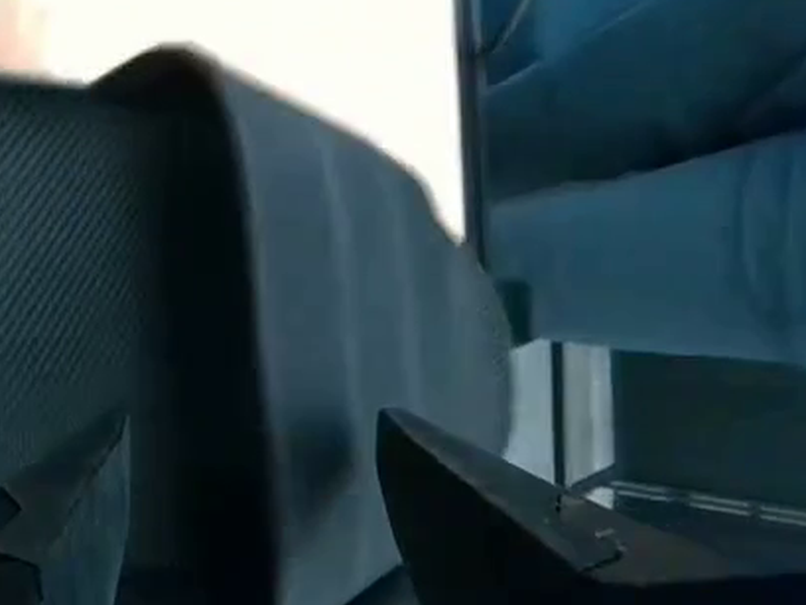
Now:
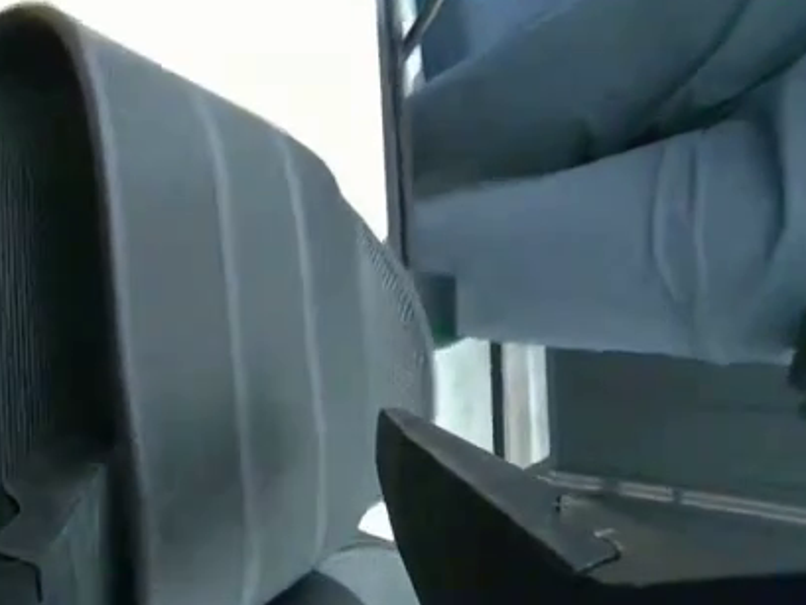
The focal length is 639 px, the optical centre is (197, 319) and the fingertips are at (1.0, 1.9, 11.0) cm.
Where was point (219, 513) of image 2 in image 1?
[328, 504]
